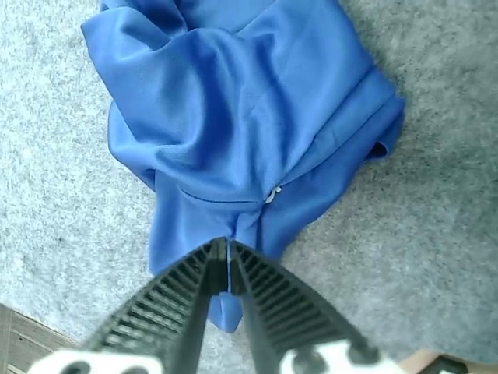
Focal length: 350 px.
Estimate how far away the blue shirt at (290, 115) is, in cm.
19.6
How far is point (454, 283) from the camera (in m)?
0.19
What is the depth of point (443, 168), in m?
0.19
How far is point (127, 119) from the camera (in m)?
0.20
